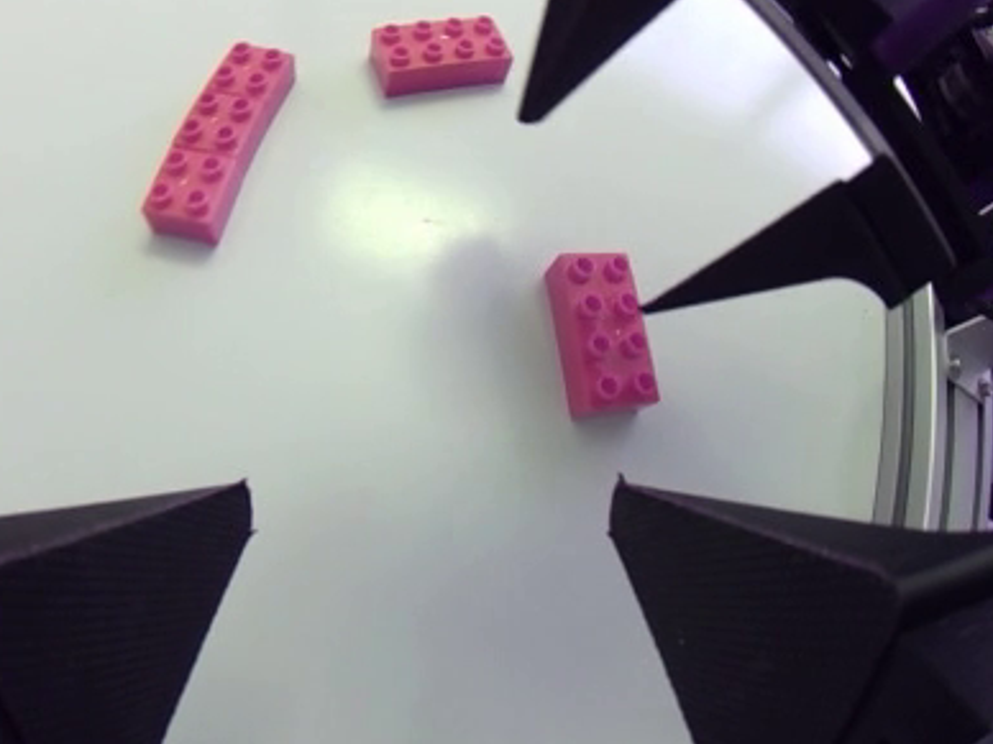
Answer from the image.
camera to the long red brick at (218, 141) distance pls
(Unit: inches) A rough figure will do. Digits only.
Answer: 8
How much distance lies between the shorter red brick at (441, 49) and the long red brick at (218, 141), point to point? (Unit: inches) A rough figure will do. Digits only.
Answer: 4
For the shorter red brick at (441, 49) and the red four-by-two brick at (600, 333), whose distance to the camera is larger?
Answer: shorter red brick
